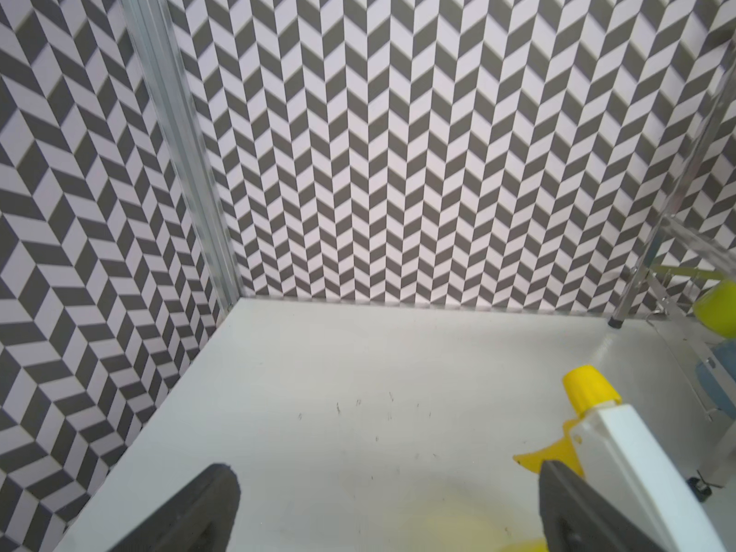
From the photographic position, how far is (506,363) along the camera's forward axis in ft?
1.32

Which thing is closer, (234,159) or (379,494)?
(379,494)

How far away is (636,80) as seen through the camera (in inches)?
13.94

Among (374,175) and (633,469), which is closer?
(633,469)

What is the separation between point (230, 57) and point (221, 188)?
0.511 ft

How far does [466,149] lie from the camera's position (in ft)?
1.32

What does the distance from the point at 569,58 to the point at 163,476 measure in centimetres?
57.1

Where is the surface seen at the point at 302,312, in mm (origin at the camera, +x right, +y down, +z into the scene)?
(-102, 56, 479)

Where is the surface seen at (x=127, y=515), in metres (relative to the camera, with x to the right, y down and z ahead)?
(-0.207, 0.192, 0.249)

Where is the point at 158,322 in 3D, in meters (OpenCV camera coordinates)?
(-0.270, 0.058, 0.387)

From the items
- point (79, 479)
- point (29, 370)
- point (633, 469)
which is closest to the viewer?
point (633, 469)

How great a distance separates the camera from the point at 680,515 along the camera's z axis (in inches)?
3.51

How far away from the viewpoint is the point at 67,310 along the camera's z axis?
273 mm

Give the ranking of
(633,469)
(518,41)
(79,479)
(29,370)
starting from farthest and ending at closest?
(518,41)
(79,479)
(29,370)
(633,469)

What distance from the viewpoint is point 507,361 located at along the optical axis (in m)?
0.40

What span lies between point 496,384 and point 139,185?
0.47 m

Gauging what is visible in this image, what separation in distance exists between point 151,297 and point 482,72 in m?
0.47

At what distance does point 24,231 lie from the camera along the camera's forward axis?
0.24m

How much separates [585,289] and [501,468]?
1.052 feet

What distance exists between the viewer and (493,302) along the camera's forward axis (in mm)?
506

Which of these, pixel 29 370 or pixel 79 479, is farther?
pixel 79 479

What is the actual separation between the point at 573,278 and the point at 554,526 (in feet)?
1.54

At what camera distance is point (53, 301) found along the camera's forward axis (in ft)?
0.85
